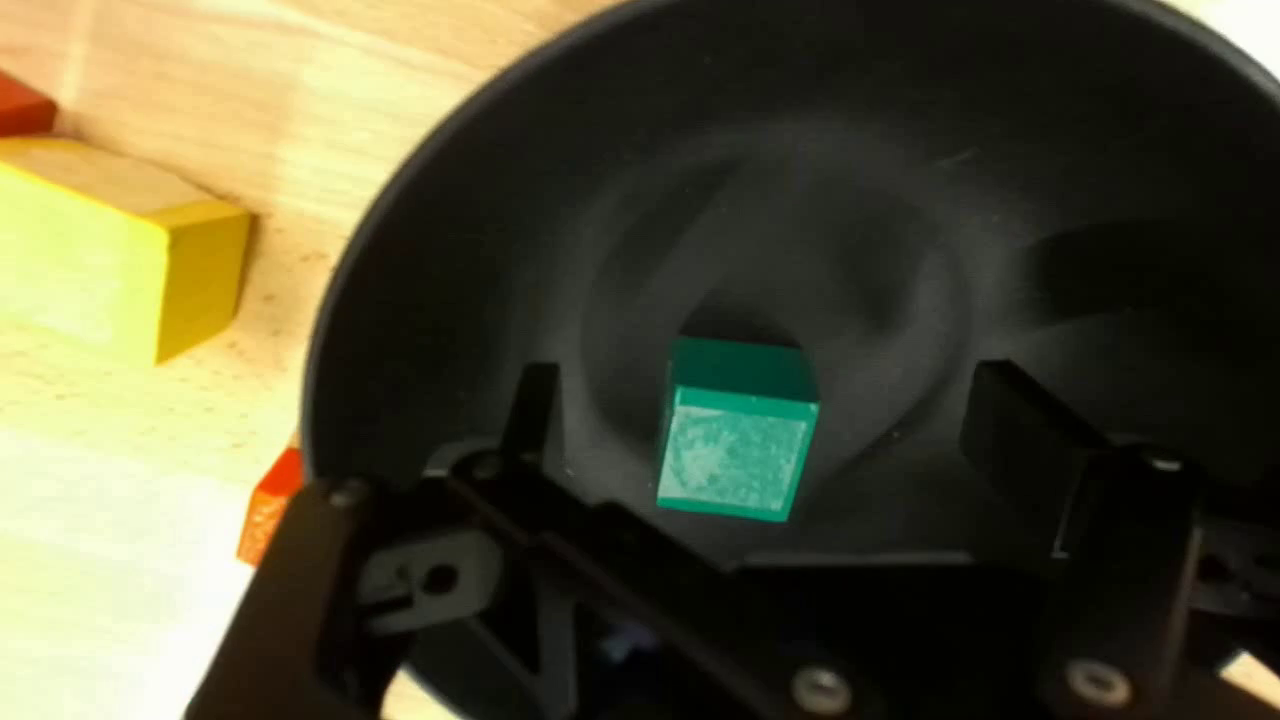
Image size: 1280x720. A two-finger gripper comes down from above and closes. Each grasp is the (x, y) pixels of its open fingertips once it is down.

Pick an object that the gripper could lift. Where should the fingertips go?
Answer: [[620, 390], [838, 421]]

